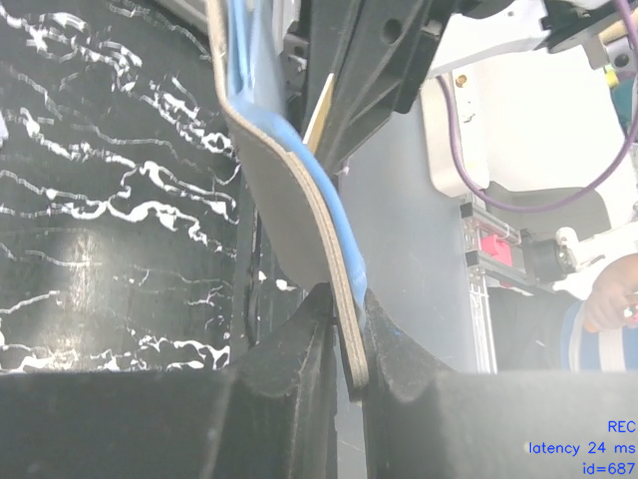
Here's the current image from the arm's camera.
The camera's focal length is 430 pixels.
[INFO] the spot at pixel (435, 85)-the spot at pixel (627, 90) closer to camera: The spot at pixel (435, 85).
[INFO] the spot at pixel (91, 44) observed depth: 418 mm.
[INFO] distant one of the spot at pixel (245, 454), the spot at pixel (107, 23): The spot at pixel (107, 23).
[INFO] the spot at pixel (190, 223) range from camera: 444 mm.
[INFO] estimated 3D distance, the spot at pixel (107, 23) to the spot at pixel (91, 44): 34 mm.
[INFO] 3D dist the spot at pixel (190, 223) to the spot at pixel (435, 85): 607 mm.
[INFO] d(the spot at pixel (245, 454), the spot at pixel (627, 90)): 2805 mm.
